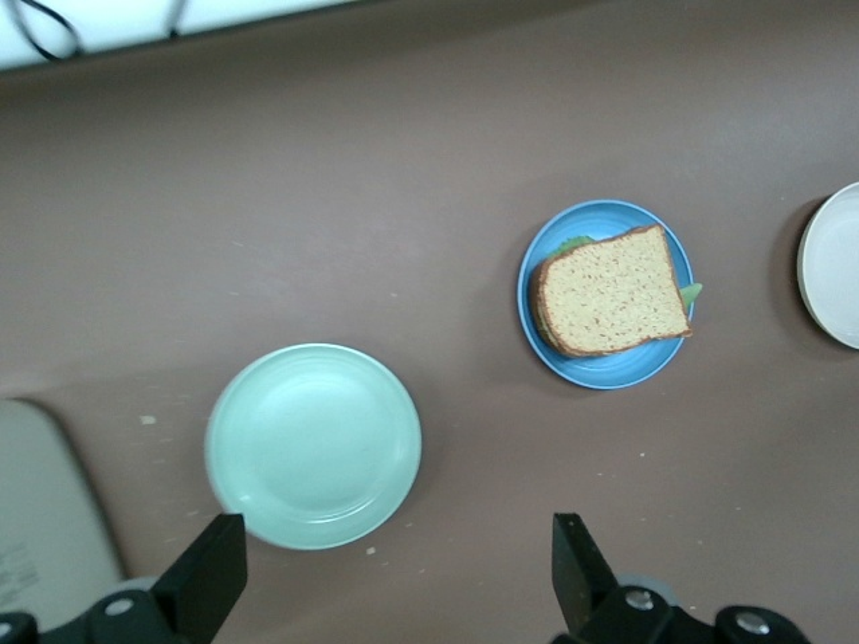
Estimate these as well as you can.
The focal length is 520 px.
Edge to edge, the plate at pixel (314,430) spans 0.20 metres.
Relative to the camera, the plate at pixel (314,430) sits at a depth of 0.51 metres.
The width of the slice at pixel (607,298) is 0.14 metres.
